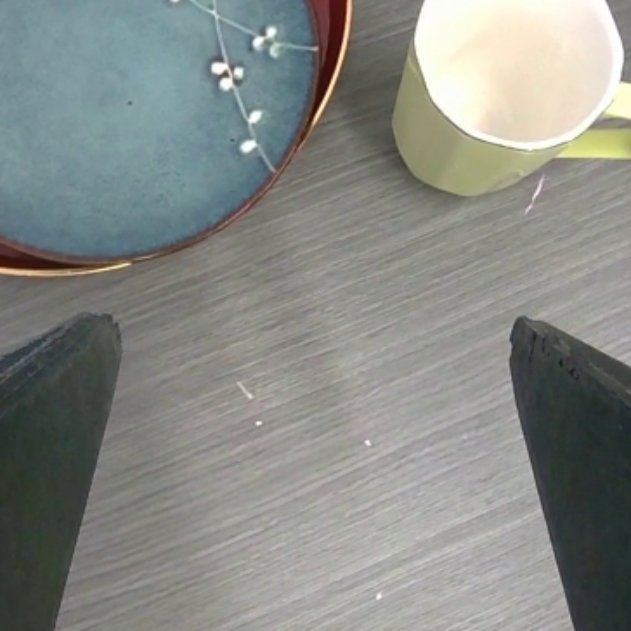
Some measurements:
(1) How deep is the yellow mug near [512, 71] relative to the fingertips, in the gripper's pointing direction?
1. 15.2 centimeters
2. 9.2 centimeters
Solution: 1.
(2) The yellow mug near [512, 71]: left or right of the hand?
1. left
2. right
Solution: 2.
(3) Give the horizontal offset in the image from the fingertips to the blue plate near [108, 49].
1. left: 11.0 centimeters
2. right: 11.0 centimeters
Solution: 1.
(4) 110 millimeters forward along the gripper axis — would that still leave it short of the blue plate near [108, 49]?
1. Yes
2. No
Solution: 1.
